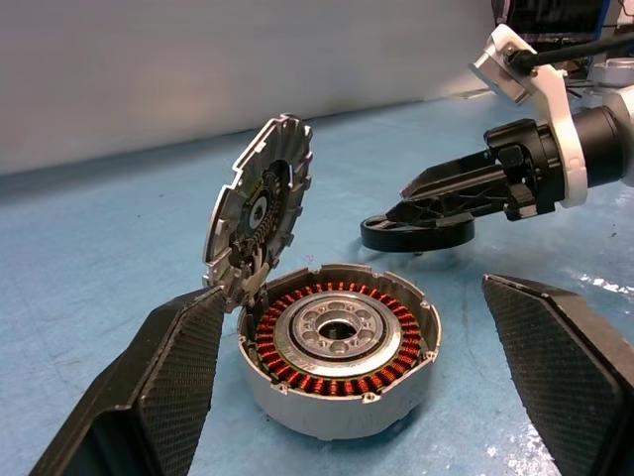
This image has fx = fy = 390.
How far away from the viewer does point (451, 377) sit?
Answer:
19.6 cm
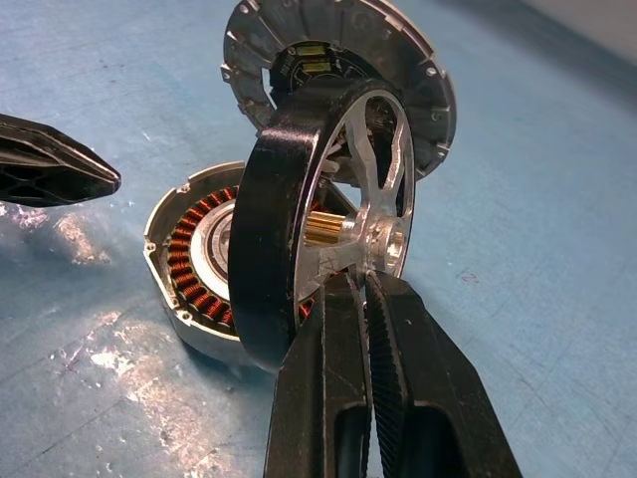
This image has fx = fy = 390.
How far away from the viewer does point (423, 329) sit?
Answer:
7.4 cm
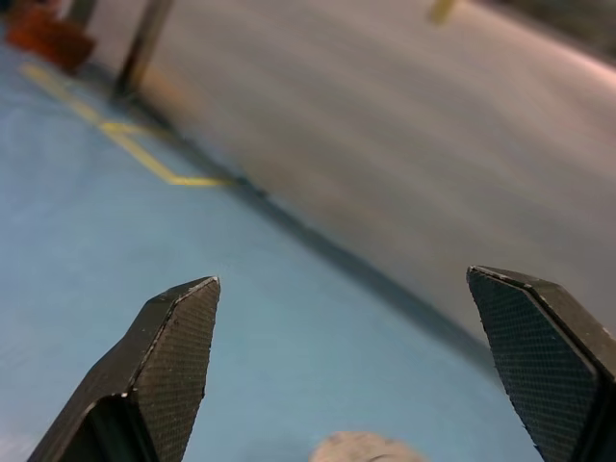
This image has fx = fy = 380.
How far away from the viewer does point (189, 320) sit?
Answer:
8.4 cm
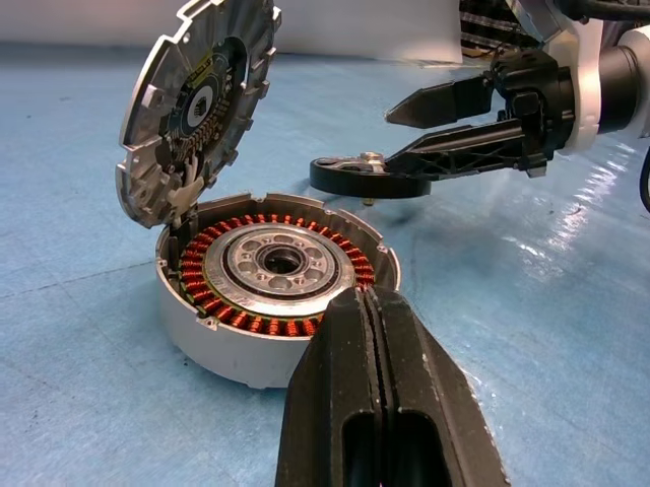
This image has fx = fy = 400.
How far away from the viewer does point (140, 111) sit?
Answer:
10.2 cm
